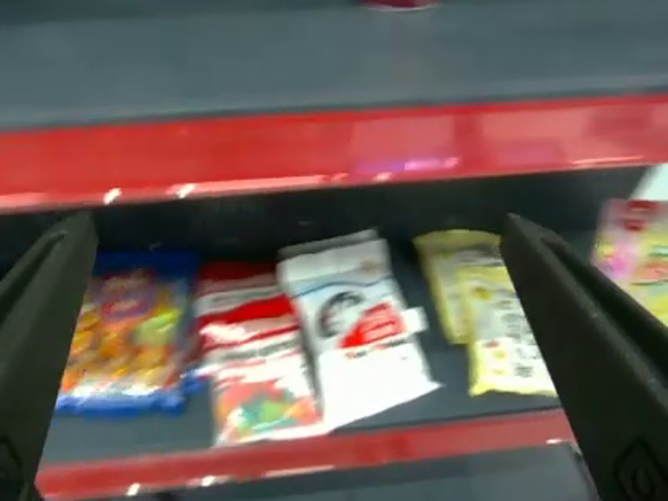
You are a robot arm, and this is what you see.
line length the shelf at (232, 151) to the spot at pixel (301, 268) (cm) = 39.7
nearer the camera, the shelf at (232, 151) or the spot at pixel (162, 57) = shelf at (232, 151)
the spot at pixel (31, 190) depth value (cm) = 26.4
